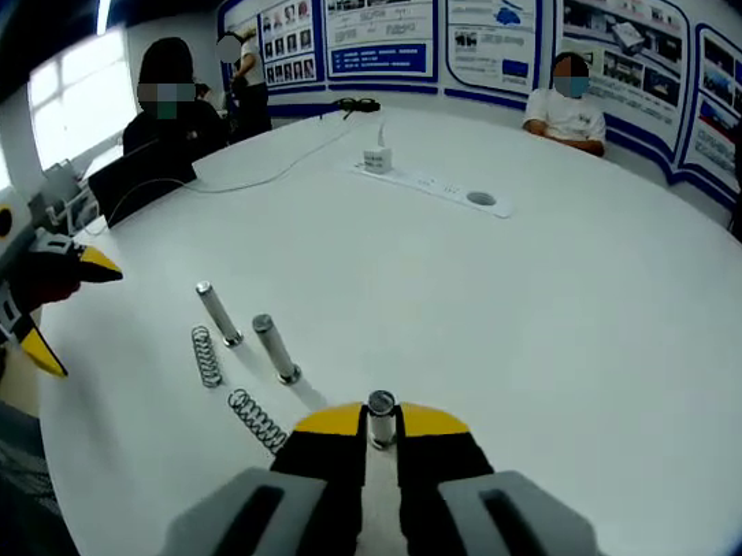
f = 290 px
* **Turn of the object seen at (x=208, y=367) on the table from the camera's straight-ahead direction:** 31 degrees
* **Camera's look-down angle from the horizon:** 42 degrees
